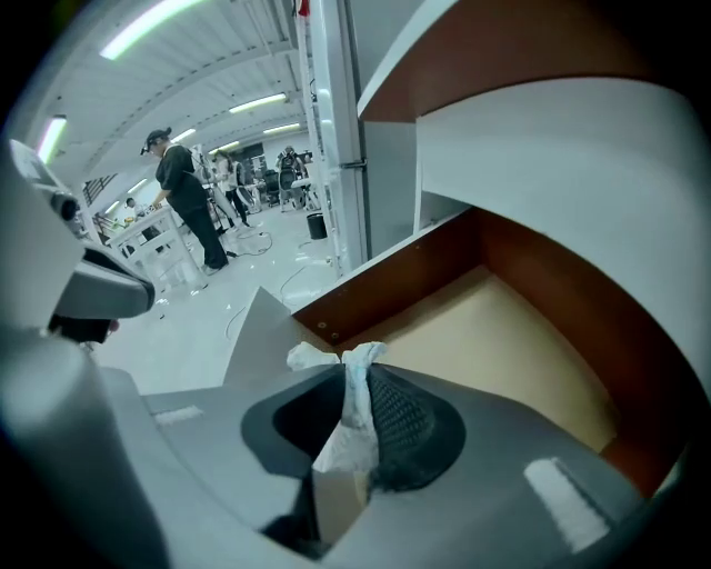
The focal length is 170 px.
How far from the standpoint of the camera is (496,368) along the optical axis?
139 mm

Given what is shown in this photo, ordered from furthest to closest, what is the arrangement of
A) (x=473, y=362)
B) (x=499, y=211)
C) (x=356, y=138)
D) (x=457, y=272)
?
(x=356, y=138), (x=457, y=272), (x=473, y=362), (x=499, y=211)

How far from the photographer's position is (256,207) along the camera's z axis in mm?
3396

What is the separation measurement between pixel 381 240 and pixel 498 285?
27.9 centimetres

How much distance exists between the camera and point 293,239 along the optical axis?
1.83m

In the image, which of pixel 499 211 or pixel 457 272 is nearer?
pixel 499 211

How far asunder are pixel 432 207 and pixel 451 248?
0.06 meters

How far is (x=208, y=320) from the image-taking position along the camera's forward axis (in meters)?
0.93

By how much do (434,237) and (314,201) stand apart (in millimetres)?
3259

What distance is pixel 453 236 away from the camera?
0.621 feet

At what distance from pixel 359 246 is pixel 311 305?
0.23 metres

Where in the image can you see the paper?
[353, 390]

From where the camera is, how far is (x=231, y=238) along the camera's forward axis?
2.29m

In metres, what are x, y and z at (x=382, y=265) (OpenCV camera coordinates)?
(0.029, -0.021, 0.196)

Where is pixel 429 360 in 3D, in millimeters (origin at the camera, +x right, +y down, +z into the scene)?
(87, 95, 185)

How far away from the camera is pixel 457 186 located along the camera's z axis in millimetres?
101

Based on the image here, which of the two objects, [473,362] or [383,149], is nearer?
[473,362]

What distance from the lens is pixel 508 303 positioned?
166mm
